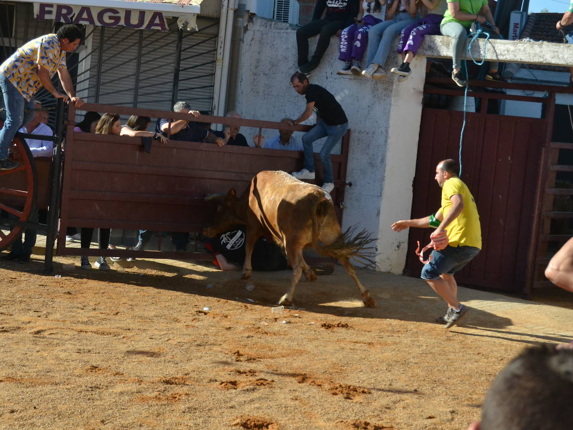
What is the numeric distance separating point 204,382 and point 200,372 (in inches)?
17.4

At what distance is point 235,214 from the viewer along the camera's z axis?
1746cm

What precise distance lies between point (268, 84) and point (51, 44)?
7512 mm

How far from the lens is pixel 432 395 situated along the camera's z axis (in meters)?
9.82

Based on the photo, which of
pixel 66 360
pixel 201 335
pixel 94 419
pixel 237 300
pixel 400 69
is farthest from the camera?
pixel 400 69

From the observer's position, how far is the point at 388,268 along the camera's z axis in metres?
20.1

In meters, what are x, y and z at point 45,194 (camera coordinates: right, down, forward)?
(-2.86, -0.24, 17.19)

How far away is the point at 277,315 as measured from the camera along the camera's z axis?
14462mm

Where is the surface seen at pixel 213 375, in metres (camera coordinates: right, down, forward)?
(-0.50, 1.10, 9.92)

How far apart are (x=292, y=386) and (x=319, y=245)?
244 inches

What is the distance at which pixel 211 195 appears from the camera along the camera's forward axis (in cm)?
1782

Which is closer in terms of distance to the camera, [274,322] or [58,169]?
[274,322]

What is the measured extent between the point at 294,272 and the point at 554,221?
5926 mm

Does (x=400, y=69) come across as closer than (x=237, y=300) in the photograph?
No

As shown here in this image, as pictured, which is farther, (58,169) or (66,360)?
(58,169)

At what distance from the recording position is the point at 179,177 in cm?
1752

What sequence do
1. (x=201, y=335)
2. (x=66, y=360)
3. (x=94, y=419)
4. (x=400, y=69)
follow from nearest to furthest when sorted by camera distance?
(x=94, y=419) < (x=66, y=360) < (x=201, y=335) < (x=400, y=69)

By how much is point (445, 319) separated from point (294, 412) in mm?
6006

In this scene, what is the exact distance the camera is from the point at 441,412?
9.11m

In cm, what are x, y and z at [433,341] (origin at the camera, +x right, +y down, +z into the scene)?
(134, 114, 1313)

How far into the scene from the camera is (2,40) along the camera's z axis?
23198 mm

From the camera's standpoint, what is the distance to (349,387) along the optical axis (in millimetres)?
9787

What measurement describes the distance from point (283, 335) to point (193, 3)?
9.67 metres
